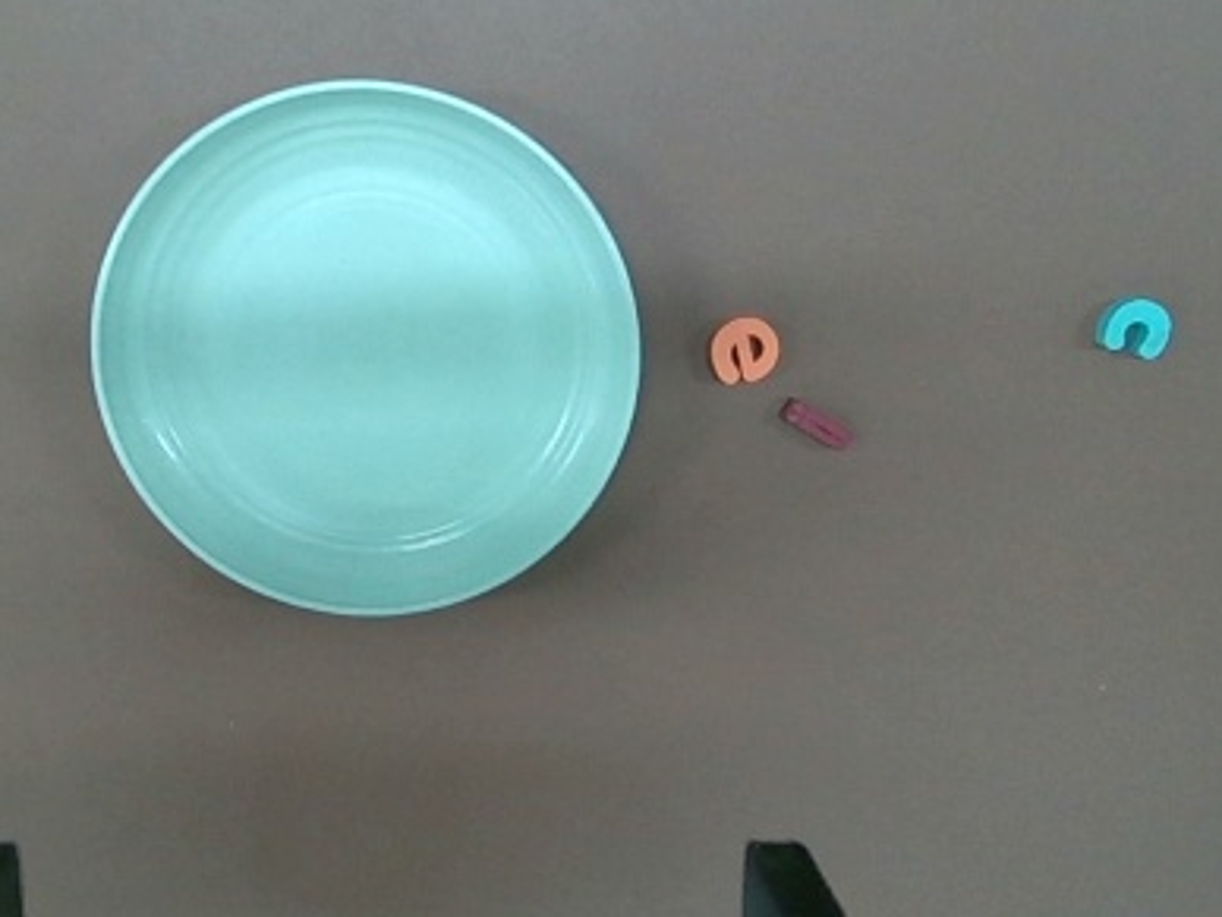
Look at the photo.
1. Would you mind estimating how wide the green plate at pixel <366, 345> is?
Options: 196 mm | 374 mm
196 mm
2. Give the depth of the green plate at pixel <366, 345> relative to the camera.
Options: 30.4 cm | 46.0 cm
46.0 cm
